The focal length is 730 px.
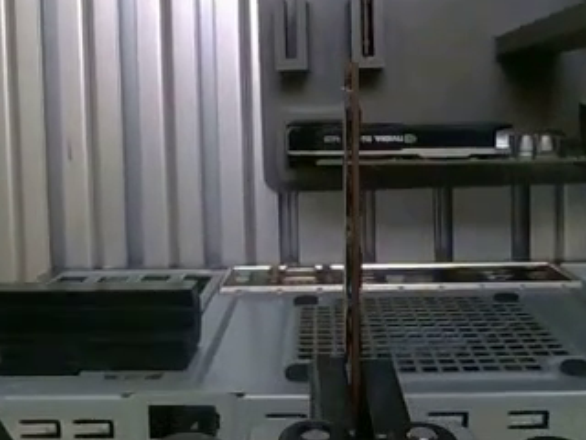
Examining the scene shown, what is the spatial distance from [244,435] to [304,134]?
0.13 metres

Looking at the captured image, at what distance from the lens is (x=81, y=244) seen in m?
0.37

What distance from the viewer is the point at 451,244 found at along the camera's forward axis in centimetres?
36.8

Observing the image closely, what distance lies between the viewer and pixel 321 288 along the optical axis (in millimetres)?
320

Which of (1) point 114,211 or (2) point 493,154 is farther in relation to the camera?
(1) point 114,211

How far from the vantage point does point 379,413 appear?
0.438 ft

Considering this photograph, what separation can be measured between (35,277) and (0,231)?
0.03 meters

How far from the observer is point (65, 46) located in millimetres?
358

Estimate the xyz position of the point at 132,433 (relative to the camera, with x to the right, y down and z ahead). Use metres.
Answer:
(-0.044, 0.059, 0.206)

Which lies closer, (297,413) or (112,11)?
(297,413)

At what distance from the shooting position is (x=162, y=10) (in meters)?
0.35

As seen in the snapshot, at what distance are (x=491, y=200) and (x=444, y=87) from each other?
0.06 metres

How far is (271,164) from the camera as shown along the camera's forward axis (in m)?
0.36

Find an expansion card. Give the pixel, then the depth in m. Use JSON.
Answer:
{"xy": [447, 142], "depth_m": 0.285}

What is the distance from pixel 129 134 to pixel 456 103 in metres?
0.16

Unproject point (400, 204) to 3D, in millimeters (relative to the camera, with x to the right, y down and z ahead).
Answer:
(54, -8, 366)

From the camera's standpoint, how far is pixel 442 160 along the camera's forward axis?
11.22 inches

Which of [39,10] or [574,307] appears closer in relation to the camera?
[574,307]
